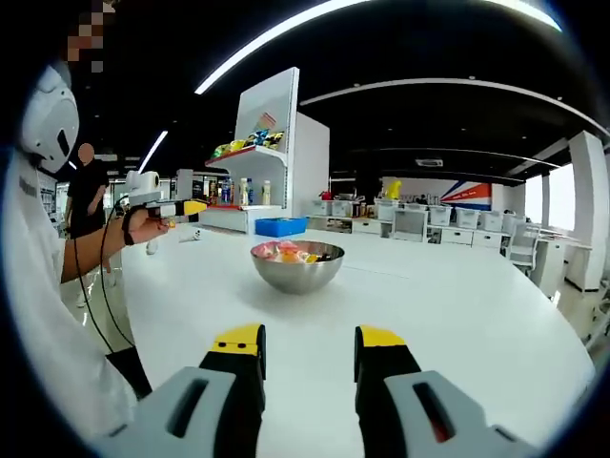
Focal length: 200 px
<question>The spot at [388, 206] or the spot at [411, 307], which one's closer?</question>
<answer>Looking at the spot at [411, 307] and the spot at [388, 206], the camera sits closer to the spot at [411, 307].</answer>
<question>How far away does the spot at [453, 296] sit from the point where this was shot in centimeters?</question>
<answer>From where the picture was taken, the spot at [453, 296] is about 36.2 cm away.</answer>
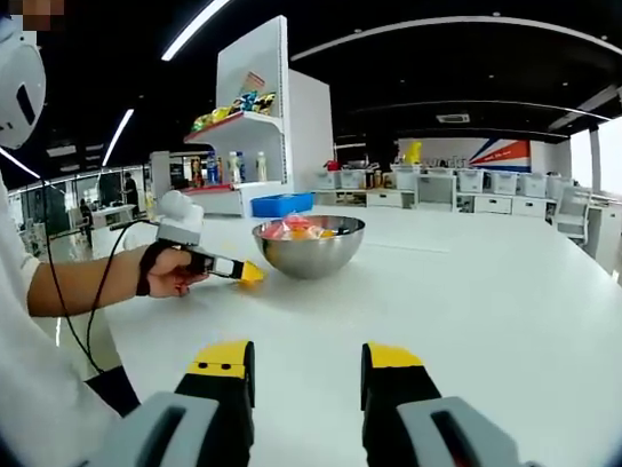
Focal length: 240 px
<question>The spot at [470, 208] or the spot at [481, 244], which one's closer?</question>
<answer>Looking at the spot at [481, 244] and the spot at [470, 208], the camera sits closer to the spot at [481, 244].</answer>
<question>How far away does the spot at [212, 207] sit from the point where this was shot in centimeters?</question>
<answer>From where the picture was taken, the spot at [212, 207] is about 129.5 cm away.</answer>
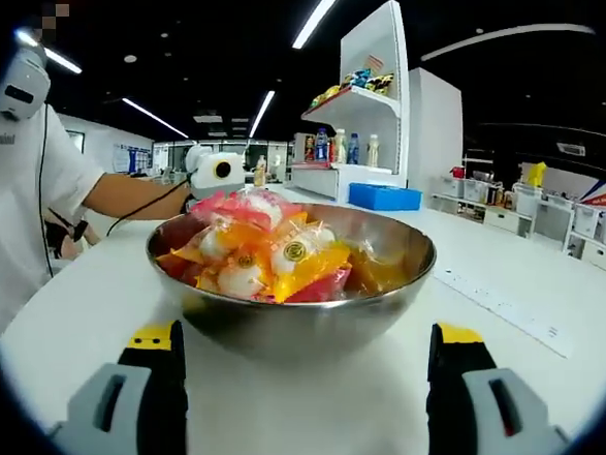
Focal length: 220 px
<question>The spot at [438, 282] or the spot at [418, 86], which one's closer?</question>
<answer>Looking at the spot at [418, 86] and the spot at [438, 282], the camera sits closer to the spot at [438, 282].</answer>
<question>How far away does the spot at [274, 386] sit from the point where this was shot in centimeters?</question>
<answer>From where the picture was taken, the spot at [274, 386] is about 11.4 cm away.</answer>
